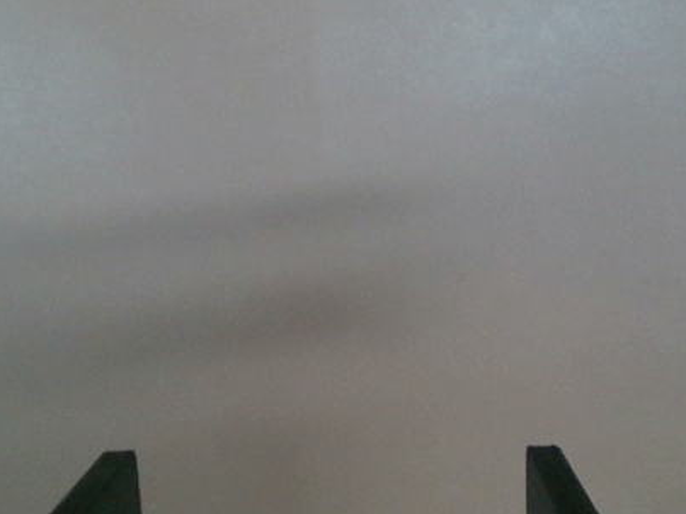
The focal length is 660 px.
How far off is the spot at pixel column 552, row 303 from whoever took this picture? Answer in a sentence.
It's about 0.590 meters away.

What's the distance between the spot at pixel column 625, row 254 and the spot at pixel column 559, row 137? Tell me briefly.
~0.121 meters

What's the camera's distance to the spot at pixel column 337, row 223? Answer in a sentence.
The camera is 0.599 meters from the spot at pixel column 337, row 223.

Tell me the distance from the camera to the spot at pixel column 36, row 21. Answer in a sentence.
Its depth is about 0.593 meters.

